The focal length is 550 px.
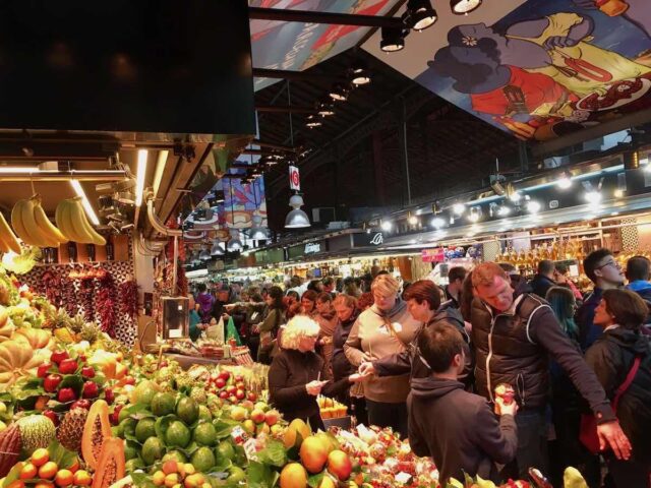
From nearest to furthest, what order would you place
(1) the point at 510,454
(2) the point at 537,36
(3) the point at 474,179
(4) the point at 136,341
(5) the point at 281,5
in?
(1) the point at 510,454 < (5) the point at 281,5 < (2) the point at 537,36 < (4) the point at 136,341 < (3) the point at 474,179

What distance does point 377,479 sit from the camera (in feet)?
8.07

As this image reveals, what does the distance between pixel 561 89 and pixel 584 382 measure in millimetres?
5393

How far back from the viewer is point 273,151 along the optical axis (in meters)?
9.34

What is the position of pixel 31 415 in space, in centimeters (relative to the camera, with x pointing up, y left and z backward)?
(-70, 120, -223)

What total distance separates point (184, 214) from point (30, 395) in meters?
3.54

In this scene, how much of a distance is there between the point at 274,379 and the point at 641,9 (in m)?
4.84

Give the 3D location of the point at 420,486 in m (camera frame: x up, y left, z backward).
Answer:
(-1.08, -0.42, -2.43)

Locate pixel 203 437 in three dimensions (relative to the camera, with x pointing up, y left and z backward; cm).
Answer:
(-76, 48, -214)

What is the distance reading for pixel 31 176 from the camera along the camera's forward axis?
2.91m

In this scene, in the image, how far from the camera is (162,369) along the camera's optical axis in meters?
3.84

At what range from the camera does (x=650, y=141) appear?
6.20 meters

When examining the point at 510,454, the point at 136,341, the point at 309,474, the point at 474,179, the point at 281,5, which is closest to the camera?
the point at 309,474

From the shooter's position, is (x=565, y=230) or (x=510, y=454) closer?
(x=510, y=454)

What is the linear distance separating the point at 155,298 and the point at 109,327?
1968mm

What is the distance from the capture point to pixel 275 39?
6.07 metres

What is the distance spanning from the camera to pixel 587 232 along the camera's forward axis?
7.52 meters

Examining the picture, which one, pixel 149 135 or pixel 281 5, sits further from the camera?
pixel 281 5

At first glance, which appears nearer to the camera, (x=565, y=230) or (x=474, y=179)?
(x=565, y=230)

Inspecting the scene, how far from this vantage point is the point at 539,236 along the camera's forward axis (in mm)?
7902

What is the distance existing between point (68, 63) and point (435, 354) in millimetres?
2038

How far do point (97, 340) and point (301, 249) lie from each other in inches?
594

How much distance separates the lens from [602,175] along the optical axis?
325 inches
